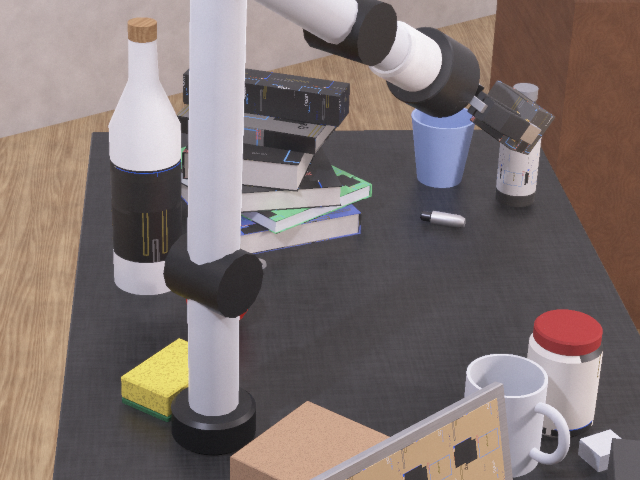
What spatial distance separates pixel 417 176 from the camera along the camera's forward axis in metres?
1.95

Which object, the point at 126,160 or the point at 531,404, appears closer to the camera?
the point at 531,404

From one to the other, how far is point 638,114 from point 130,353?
1.61 metres

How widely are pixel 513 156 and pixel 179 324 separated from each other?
49.6cm

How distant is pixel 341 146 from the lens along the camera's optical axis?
2.03 meters

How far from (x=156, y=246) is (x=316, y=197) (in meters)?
0.22

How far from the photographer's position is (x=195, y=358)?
137.7cm

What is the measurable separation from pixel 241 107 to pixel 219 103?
0.95 inches

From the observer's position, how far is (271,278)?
1.71m

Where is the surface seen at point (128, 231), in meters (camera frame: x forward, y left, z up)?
(1.631, 0.206, 0.009)

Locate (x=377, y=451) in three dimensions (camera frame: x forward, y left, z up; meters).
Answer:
(1.065, -0.040, -0.148)

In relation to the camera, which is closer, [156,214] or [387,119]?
[156,214]

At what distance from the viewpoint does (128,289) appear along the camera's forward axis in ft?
5.47

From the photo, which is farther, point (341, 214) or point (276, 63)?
point (276, 63)

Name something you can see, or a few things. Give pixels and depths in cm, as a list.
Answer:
- plug (443, 219): 182.4 cm
- bottle (144, 169): 159.3 cm

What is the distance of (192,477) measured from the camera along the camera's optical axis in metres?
1.37

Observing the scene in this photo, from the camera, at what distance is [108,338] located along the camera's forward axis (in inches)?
62.26

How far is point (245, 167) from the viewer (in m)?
1.74
